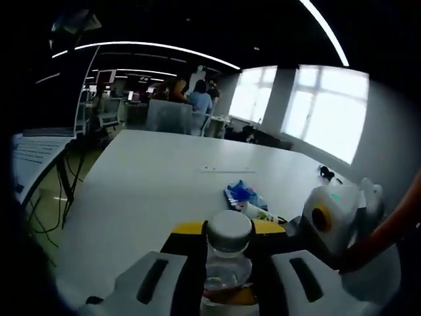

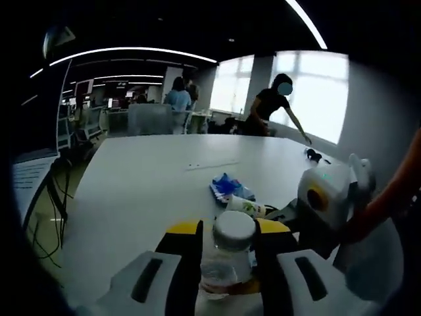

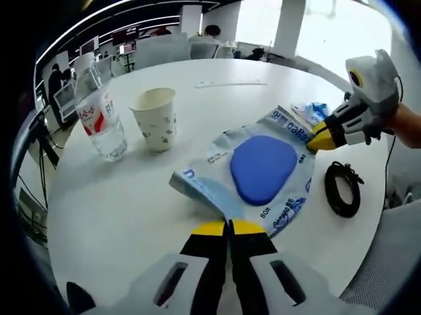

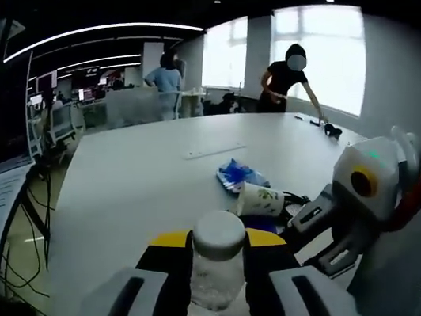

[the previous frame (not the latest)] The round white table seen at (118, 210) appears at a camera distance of 13.5 centimetres.
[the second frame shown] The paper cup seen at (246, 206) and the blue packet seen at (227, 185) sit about 13.3 centimetres from each other.
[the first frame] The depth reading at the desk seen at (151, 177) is 40.9 centimetres.
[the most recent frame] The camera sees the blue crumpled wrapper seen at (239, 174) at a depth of 41.3 centimetres.
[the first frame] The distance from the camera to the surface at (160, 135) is 87.2 centimetres.
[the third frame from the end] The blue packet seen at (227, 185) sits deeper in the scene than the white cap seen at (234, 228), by 31.4 centimetres.
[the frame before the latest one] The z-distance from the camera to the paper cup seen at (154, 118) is 15.0 centimetres.
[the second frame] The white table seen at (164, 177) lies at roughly 45.1 centimetres from the camera.
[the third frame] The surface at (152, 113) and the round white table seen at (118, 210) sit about 13.1 centimetres from each other.
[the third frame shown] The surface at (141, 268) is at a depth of 9.7 centimetres.
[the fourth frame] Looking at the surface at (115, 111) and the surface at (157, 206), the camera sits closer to the surface at (157, 206).
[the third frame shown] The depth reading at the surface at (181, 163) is 19.2 centimetres.
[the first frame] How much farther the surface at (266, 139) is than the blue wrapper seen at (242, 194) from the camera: 236.1 centimetres.
